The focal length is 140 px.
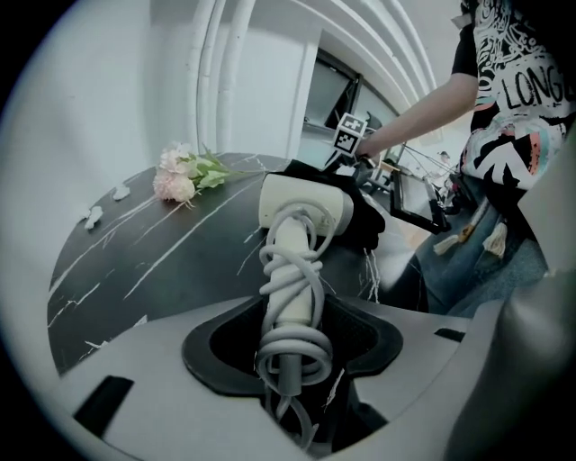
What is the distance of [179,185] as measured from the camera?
191 millimetres

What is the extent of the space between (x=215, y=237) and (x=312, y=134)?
1.725 metres

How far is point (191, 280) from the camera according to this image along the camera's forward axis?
0.119 metres

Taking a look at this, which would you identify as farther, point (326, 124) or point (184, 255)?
point (326, 124)

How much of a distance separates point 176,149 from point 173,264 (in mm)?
213

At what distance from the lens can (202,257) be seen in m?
0.143

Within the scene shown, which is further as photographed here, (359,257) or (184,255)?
(359,257)

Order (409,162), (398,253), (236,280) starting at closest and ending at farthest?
(236,280) < (398,253) < (409,162)

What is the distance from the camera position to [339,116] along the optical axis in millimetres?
1467

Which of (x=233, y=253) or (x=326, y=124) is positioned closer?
(x=233, y=253)

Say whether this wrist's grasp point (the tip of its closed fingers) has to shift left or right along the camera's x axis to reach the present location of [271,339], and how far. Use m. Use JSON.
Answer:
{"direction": "left", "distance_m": 0.020}

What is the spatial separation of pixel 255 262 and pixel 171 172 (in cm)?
22.6

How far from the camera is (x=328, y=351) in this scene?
0.066m

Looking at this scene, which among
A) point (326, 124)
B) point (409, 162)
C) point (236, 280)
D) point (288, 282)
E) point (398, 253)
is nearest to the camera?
point (288, 282)

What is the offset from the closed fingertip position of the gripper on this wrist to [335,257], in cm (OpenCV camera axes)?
(5.3, -1.7, 7.1)

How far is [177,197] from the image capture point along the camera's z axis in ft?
0.640

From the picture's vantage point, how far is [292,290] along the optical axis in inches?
3.50

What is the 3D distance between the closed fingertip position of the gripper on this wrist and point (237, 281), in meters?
0.068

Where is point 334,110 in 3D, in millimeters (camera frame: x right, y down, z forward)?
(594, -1661, 1474)

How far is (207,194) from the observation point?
0.244 metres

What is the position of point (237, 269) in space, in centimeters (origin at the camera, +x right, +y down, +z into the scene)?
(-6.0, 4.3, 14.1)

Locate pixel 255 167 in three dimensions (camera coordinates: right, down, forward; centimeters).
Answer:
(-11.4, -19.9, 40.3)

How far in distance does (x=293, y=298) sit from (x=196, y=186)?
0.282 m

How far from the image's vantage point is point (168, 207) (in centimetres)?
19.6

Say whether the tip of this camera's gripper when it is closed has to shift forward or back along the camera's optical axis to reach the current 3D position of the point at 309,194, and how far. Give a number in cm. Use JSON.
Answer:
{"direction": "forward", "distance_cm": 5.5}

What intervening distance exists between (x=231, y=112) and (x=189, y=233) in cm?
76.9

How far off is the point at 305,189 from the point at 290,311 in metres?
0.135
